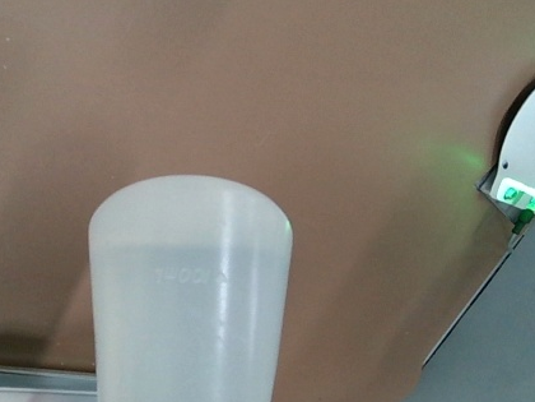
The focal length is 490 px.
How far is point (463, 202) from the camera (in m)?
0.592
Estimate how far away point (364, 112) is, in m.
0.433
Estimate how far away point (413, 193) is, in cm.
53.1
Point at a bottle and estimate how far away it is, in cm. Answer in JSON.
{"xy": [189, 250], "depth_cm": 14.2}
